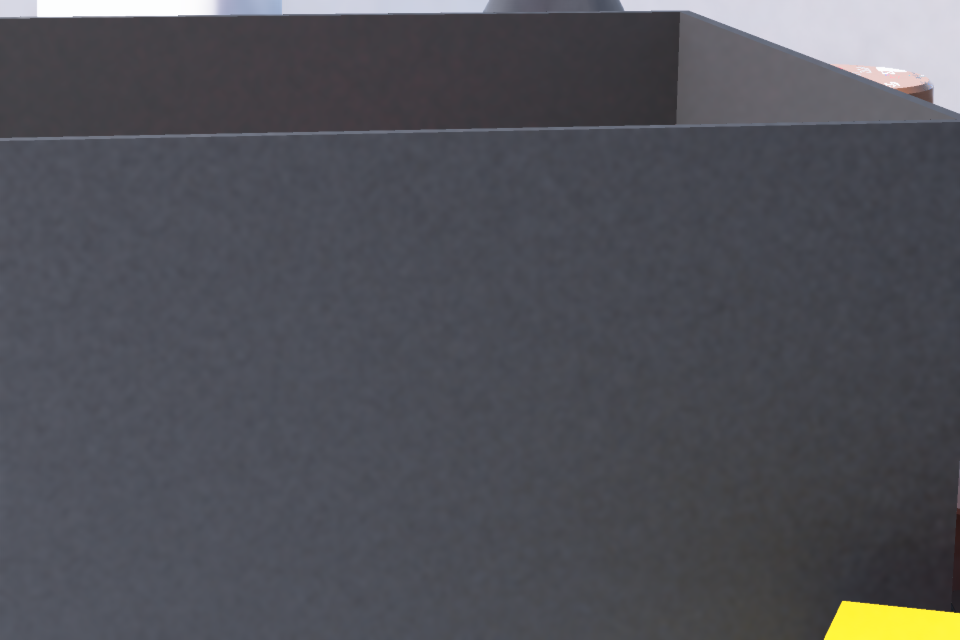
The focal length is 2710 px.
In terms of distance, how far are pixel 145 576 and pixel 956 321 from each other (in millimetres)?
231

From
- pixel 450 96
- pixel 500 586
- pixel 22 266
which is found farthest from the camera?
pixel 450 96

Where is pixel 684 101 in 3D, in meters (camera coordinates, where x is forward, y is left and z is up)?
(0.974, -0.073, 0.078)

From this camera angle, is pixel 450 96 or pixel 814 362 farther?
pixel 450 96

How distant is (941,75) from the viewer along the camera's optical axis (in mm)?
4709

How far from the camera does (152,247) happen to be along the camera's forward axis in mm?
690

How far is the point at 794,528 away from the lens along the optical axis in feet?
2.458

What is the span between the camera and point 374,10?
4.904 metres

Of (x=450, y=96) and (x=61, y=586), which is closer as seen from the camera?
(x=61, y=586)

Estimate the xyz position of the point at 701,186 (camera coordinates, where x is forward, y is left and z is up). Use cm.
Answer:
(72.0, -5.9, 3.5)

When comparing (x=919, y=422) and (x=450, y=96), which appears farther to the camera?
(x=450, y=96)

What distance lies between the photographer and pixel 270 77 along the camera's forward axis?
946mm

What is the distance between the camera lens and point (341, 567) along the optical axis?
721mm

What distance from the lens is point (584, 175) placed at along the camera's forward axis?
71.2 cm

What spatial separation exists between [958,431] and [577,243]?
0.125 m

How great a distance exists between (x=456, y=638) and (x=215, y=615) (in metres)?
0.066

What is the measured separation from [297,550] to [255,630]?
24 millimetres

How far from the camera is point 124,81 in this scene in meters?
0.935

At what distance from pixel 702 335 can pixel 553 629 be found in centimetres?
9.0

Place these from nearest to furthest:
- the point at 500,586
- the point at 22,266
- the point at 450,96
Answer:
the point at 22,266 → the point at 500,586 → the point at 450,96

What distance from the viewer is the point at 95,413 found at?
696mm

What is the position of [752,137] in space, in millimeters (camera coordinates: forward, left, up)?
(721, -72, 48)

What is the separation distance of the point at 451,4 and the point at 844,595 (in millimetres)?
4367
